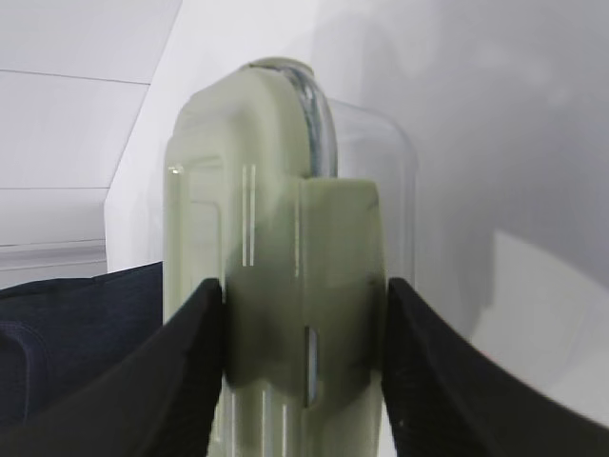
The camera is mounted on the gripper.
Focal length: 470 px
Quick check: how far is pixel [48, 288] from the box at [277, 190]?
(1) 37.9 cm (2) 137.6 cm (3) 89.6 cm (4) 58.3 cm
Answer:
1
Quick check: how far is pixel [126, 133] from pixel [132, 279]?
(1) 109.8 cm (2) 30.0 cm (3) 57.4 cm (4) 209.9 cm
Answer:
2
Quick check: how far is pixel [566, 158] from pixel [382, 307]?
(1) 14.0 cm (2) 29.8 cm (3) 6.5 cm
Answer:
3
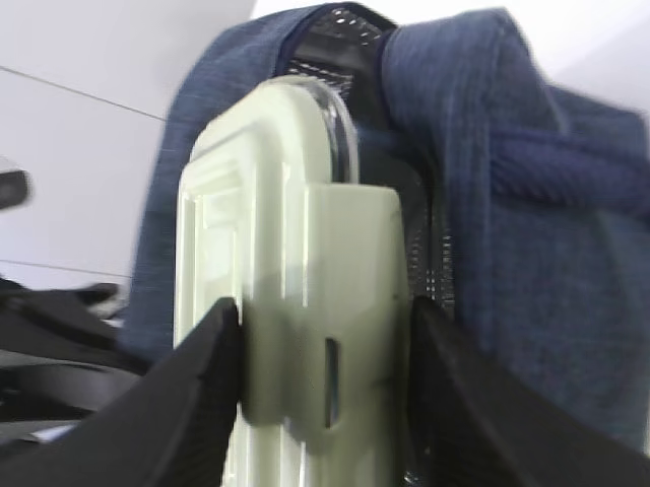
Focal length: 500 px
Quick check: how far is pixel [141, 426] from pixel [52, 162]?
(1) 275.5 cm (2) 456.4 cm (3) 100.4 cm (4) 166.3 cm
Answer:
3
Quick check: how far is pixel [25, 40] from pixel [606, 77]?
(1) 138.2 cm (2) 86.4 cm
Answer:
2
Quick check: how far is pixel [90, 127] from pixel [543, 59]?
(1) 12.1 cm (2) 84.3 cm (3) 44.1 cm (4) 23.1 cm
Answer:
2
